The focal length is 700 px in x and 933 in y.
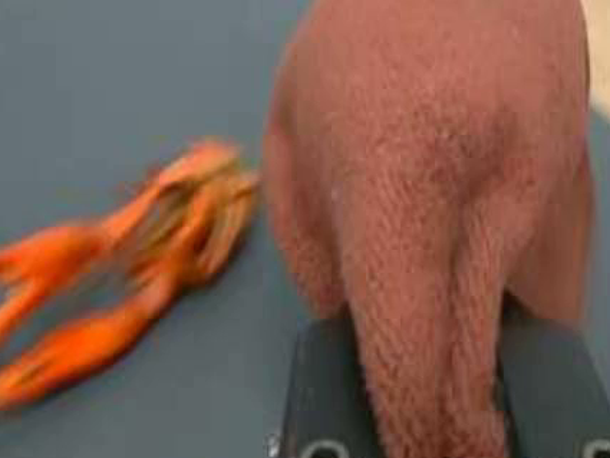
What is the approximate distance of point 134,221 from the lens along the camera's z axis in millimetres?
284

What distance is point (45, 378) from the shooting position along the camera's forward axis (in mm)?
248

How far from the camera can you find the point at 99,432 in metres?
0.244

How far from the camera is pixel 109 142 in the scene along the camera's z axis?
0.353 m

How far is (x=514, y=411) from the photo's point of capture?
0.099 meters

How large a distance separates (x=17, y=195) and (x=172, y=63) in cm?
11.2

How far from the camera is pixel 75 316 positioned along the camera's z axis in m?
0.277

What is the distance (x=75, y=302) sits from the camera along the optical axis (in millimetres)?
281

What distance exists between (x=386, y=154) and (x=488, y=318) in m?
0.026

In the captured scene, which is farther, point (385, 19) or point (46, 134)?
point (46, 134)

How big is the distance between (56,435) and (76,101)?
171 millimetres

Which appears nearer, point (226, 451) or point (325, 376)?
point (325, 376)

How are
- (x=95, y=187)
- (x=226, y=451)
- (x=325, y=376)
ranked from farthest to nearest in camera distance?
(x=95, y=187) → (x=226, y=451) → (x=325, y=376)

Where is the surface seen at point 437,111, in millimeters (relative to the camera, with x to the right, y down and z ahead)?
(23, -15, 119)

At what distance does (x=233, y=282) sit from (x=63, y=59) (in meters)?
0.173

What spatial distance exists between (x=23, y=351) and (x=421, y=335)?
0.664 feet

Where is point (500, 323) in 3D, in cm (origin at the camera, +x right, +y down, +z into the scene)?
(3.3, 1.2, 11.6)

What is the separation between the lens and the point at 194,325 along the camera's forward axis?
27.7 cm

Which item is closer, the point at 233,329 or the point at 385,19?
the point at 385,19

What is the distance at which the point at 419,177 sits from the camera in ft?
0.377

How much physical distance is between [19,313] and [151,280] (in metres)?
0.047

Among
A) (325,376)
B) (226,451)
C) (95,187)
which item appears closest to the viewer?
(325,376)

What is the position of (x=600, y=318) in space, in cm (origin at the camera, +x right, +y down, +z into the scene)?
(12.7, 2.9, 28.9)
